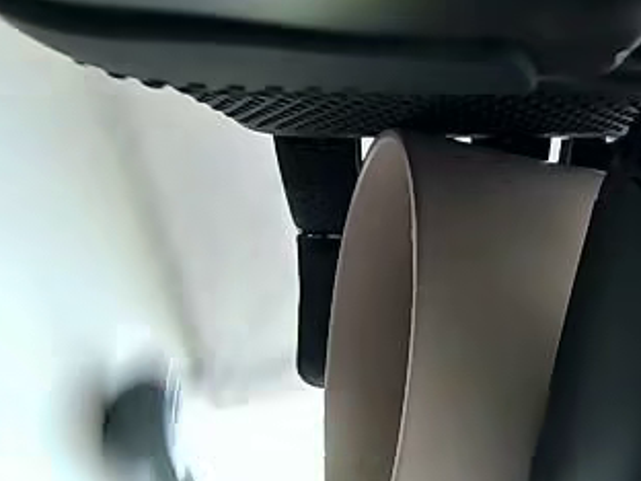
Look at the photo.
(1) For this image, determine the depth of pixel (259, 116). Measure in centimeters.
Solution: Approx. 11.8 cm
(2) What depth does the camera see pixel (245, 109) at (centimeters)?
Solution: Approx. 11.1 cm
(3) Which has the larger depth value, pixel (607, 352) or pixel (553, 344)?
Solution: Pixel (553, 344)
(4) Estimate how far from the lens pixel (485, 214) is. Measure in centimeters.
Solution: Approx. 9.7 cm
